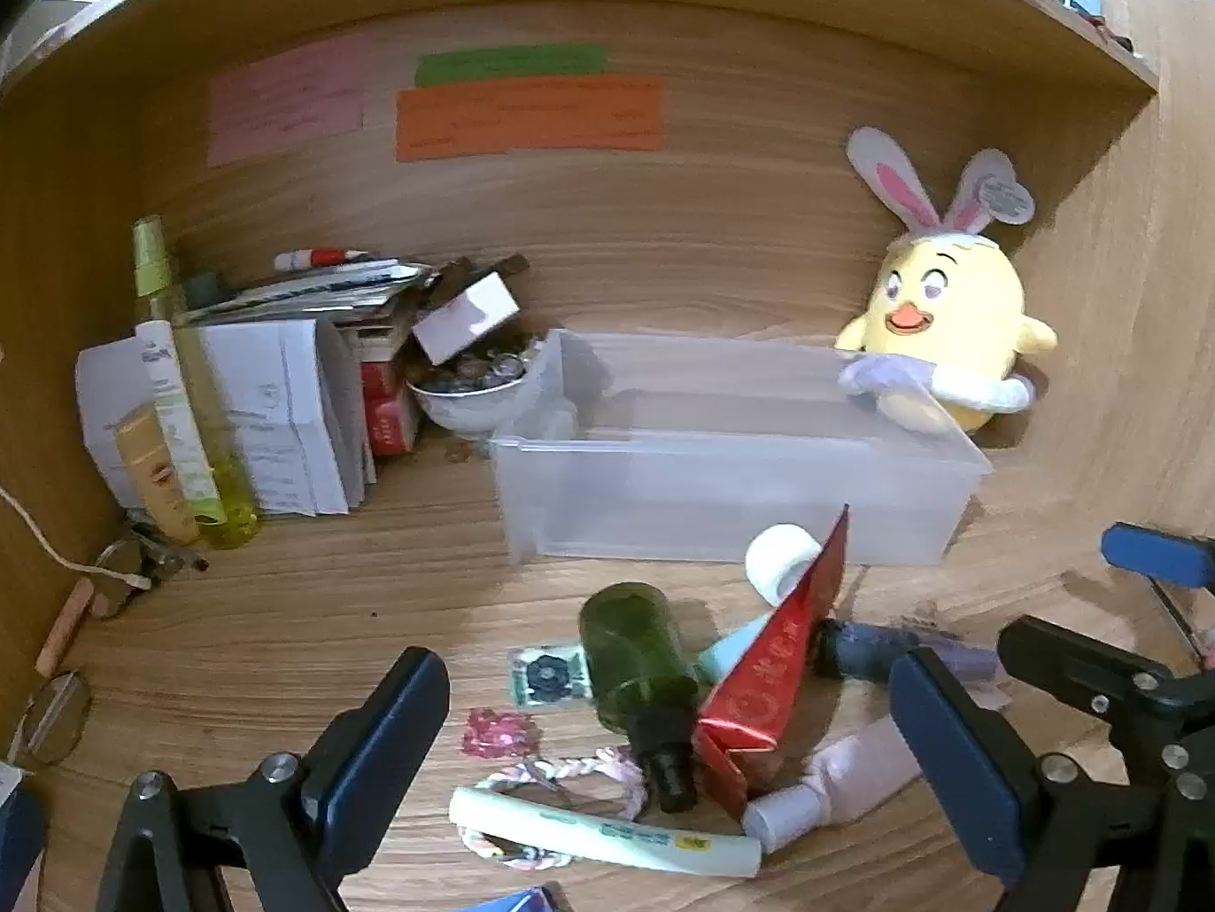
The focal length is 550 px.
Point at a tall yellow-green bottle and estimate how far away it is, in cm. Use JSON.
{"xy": [209, 428], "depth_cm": 24.3}
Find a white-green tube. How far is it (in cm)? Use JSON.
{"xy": [607, 840], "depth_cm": 15.2}
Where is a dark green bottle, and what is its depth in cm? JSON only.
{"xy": [642, 676], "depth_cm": 19.1}
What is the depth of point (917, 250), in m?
0.378
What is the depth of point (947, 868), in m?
0.153
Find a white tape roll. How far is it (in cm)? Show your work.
Location: (780, 556)
Endpoints: (754, 589), (800, 527)
Apparent size = sqrt((800 - 754)^2 + (589 - 527)^2) = 77 px
True size ≈ 3.8 cm
Depth = focal length * true size / apparent size = 550 * 3.8 / 77 = 27.1 cm
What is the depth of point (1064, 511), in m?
0.356
